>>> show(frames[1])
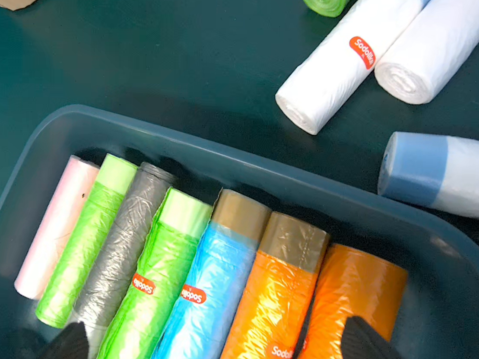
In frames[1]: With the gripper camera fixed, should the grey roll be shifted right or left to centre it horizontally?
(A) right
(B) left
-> A
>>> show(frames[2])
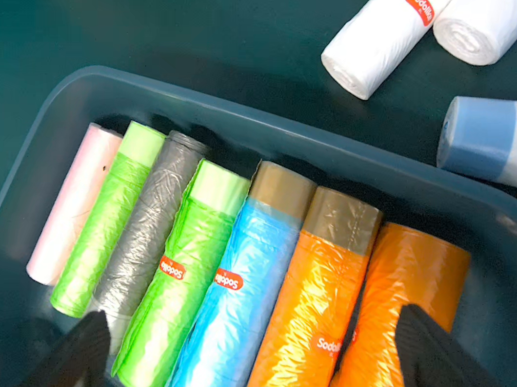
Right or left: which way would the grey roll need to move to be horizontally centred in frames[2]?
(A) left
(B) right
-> B
